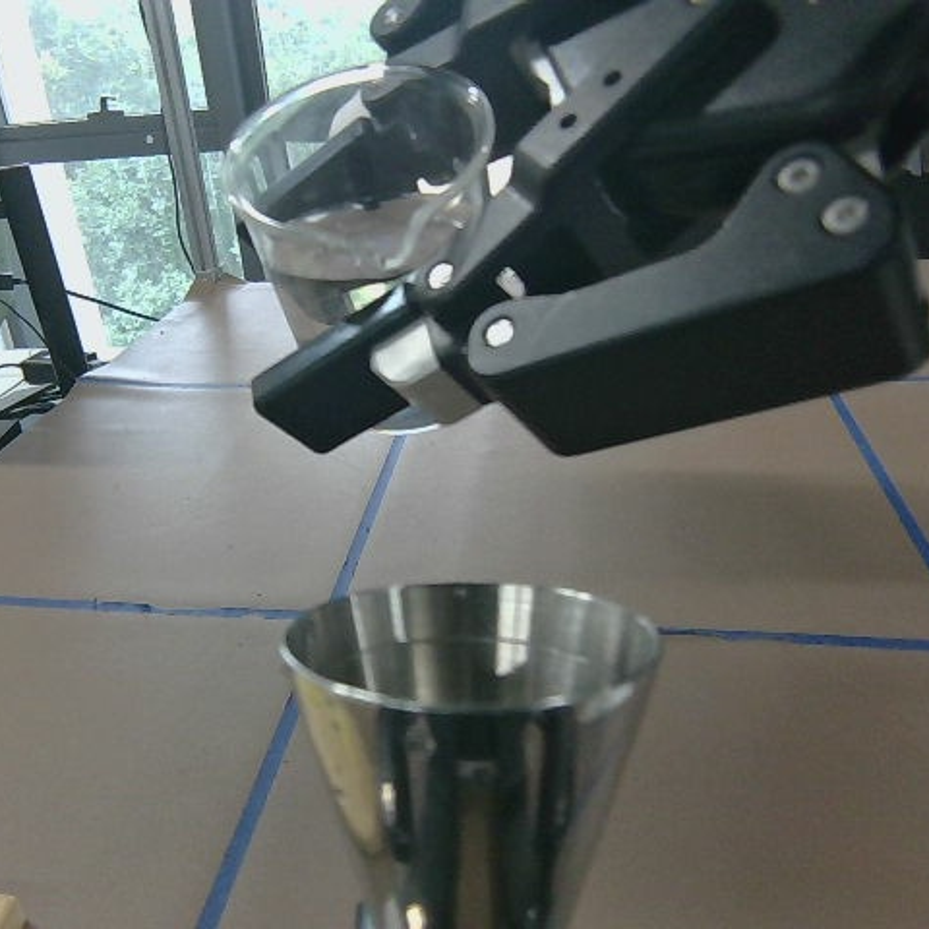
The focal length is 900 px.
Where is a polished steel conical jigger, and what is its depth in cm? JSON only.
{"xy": [471, 711], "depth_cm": 17.3}
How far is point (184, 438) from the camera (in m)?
0.889
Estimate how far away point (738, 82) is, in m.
0.129
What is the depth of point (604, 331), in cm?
12.8
